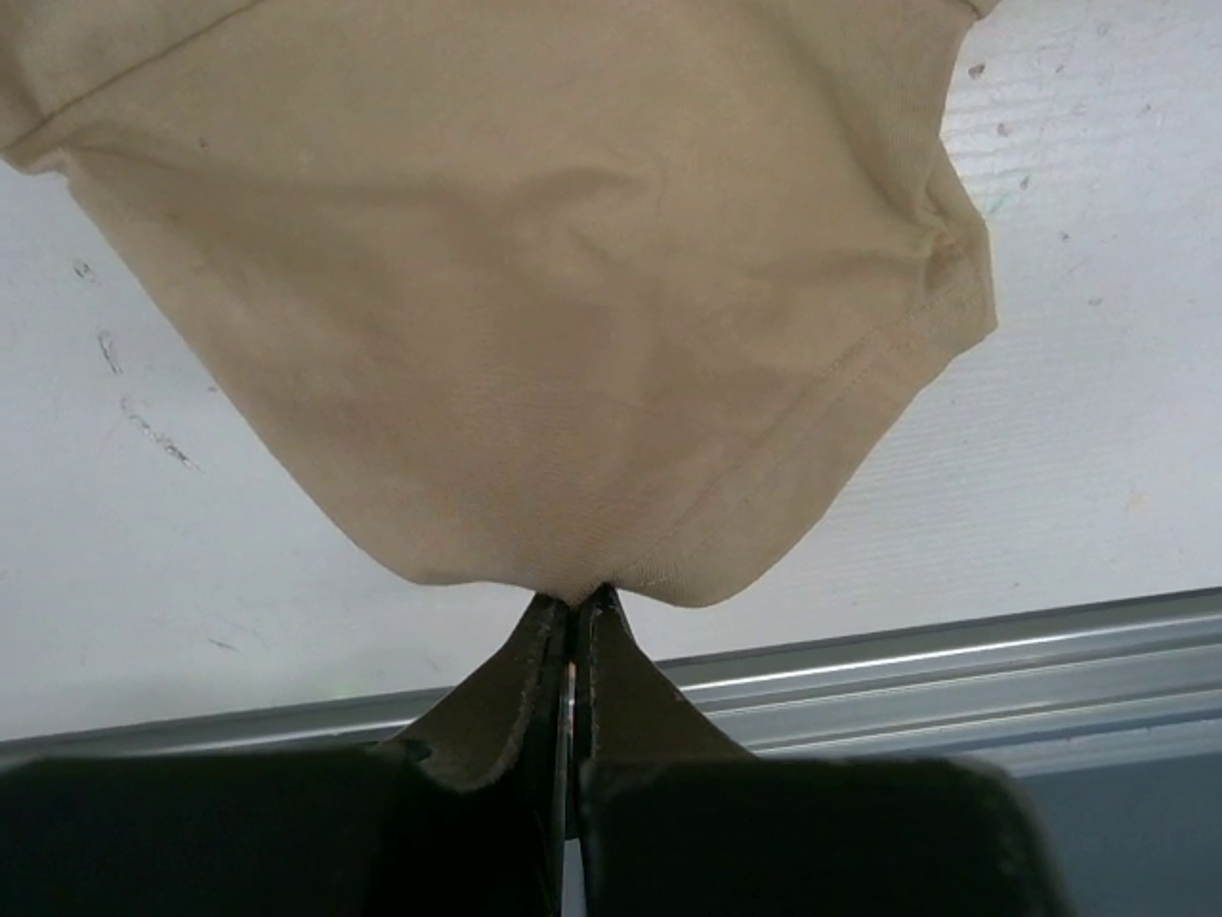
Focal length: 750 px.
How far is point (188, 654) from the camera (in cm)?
26.1
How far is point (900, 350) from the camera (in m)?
0.204
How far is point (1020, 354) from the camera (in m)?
0.211
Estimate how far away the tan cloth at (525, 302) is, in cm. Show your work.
Physical size ≈ 21.2 cm
Endpoints: (157, 302), (990, 302)
Apparent size = 990 - 157 = 833 px
Depth = focal length · physical size / apparent size = 750 · 21.2 / 833 = 19.1 cm
